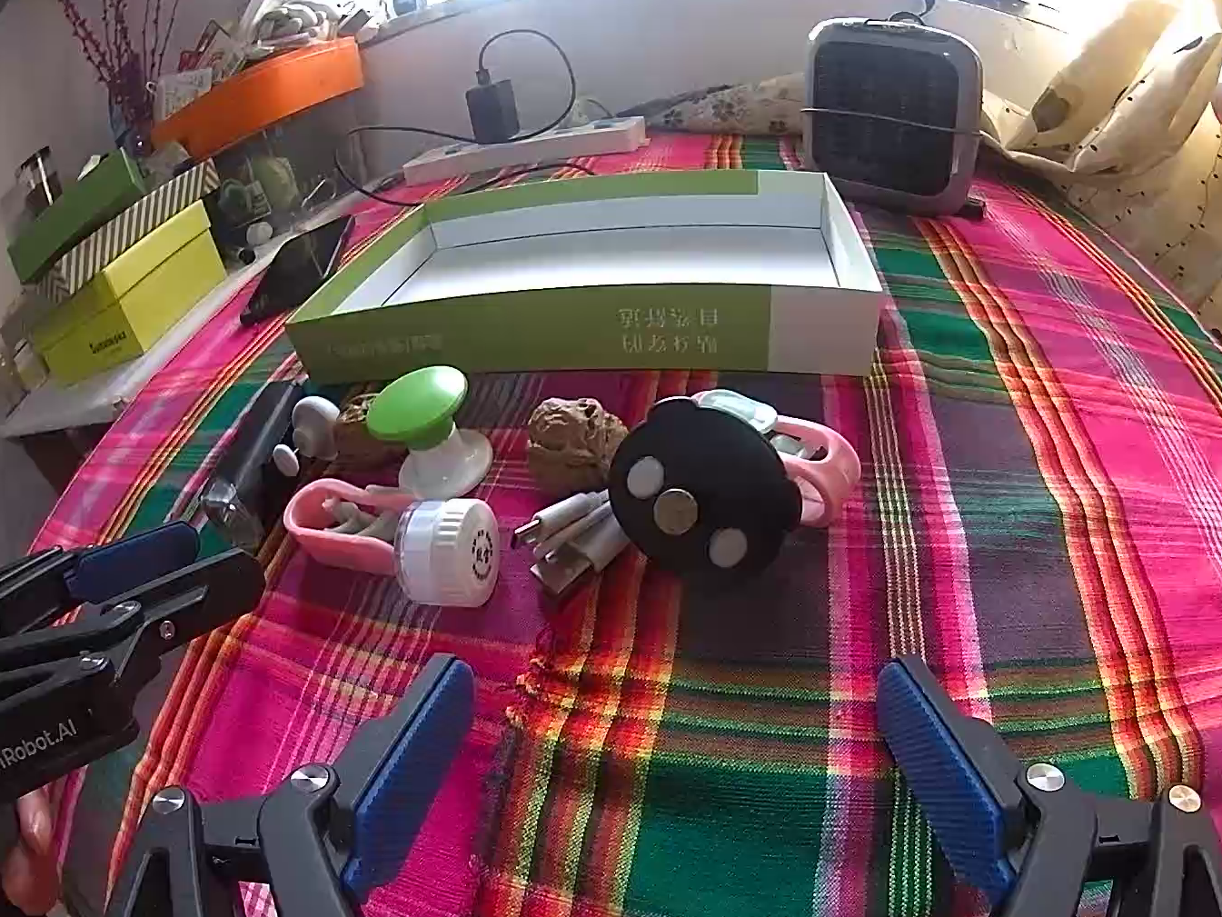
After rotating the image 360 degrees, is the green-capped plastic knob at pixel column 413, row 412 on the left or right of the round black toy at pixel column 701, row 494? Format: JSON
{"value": "left"}
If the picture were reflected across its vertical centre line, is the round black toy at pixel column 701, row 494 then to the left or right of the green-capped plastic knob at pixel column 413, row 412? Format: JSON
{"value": "left"}
